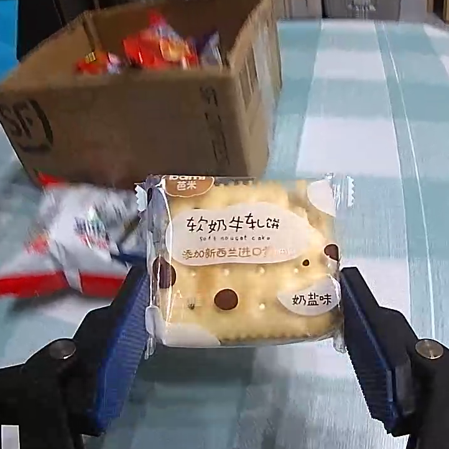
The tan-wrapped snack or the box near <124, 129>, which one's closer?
the tan-wrapped snack
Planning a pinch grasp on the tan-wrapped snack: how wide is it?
roughly 6.0 cm
